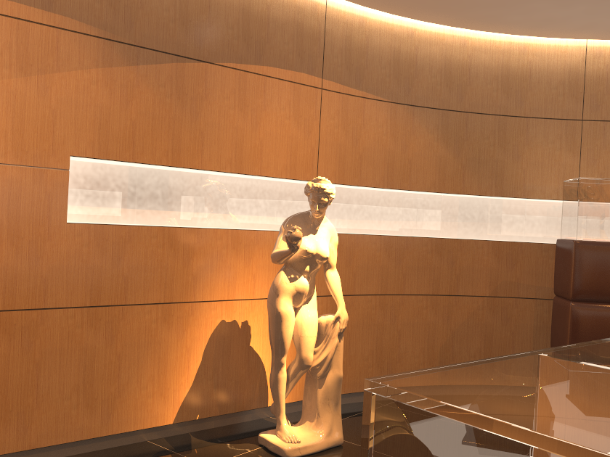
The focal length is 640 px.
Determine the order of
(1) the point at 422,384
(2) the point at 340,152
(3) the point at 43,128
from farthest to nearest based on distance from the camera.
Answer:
(2) the point at 340,152 > (3) the point at 43,128 > (1) the point at 422,384

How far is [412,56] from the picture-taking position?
5.60 m

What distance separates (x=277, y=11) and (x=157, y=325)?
245cm

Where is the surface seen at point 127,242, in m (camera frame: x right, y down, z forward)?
(-1.14, 0.09, 4.16)

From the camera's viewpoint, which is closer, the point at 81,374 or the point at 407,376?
the point at 407,376

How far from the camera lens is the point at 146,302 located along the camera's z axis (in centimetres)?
426

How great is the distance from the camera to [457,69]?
5.75 m

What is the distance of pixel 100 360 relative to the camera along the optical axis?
4083 millimetres

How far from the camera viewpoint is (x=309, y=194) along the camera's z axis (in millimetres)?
4256

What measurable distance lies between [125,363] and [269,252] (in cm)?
132

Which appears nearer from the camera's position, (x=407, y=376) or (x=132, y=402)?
(x=407, y=376)

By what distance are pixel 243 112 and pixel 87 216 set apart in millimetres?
1362

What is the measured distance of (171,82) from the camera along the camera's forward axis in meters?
4.31

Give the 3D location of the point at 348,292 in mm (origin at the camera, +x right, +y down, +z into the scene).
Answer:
(368, 537, 5383)

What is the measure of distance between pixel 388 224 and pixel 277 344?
177 cm

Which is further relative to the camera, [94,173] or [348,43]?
[348,43]

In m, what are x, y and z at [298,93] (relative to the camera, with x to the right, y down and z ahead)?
(-0.05, -1.04, 4.99)

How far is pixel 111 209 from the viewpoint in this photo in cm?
409

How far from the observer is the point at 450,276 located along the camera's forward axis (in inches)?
228

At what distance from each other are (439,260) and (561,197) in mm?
1293

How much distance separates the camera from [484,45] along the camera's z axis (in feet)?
19.0

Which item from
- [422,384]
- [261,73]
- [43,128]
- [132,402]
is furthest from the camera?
[261,73]

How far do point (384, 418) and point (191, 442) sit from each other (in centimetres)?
343
